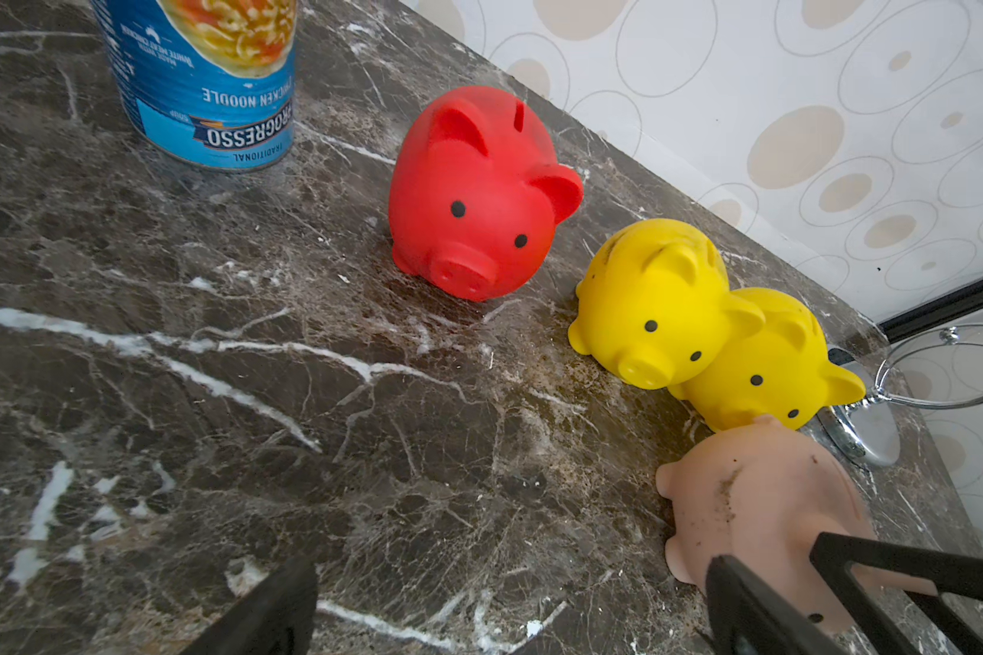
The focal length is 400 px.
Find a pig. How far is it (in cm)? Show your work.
Pixel: (661, 314)
Endpoints: (604, 243), (698, 372)
Size in pixels = sqrt((698 - 604)**2 + (372 - 243)**2) = 160 px
Actual size ~ 10.4 cm
Depth = focal length * actual size / size in pixels = 400 * 10.4 / 160 = 26.0 cm
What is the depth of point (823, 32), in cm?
41.9
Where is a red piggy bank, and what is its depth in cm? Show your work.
Pixel: (483, 193)
Endpoints: (402, 147), (551, 243)
Size in pixels = sqrt((551 - 402)**2 + (243 - 147)**2) = 177 px
Actual size ~ 9.4 cm
Depth = focal length * actual size / size in pixels = 400 * 9.4 / 177 = 21.2 cm
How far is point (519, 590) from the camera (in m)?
0.215
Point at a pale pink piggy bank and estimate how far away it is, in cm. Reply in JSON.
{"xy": [759, 489], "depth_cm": 22.7}
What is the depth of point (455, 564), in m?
0.206
